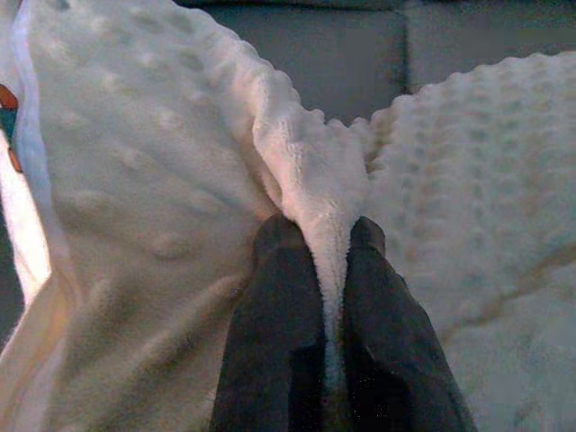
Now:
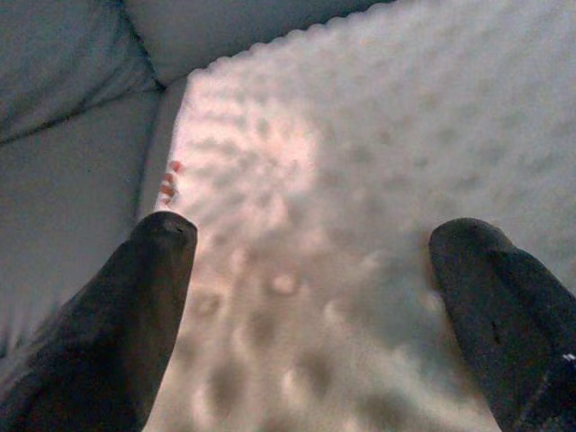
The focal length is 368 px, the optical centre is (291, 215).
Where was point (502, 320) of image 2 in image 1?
on the gripper
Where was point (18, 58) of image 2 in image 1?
out of view
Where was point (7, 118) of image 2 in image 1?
out of view
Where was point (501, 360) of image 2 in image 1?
on the gripper
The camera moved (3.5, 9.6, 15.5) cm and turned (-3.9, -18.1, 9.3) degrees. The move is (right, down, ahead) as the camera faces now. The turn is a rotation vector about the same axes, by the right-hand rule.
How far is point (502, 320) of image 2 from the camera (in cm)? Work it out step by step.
Match in image 1: it moves with the camera, so can't triangulate
Depth ≈ 6.9 cm
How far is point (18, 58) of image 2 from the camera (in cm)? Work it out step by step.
Match in image 1: out of view, so can't triangulate
Depth ≈ 34.5 cm
